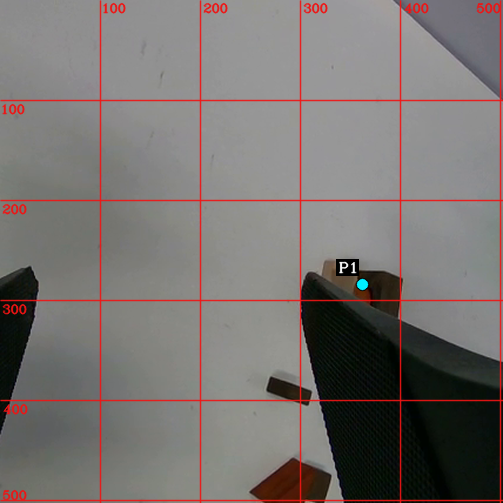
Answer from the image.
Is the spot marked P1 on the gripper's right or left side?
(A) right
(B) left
A
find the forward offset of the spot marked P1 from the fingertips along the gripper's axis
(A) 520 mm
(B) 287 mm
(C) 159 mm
C
